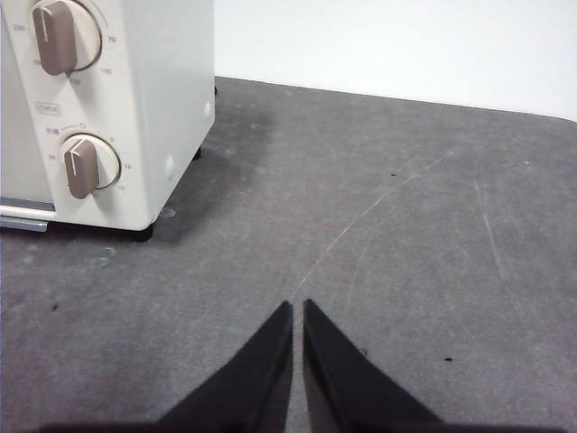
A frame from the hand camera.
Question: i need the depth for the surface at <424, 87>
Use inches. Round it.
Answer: Roughly 27 in.

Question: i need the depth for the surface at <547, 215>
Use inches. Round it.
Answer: Roughly 16 in.

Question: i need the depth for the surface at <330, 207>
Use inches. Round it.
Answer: Roughly 15 in.

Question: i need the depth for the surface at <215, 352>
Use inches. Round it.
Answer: Roughly 9 in.

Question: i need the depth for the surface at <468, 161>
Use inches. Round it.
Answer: Roughly 20 in.

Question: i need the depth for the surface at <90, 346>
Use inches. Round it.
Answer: Roughly 9 in.

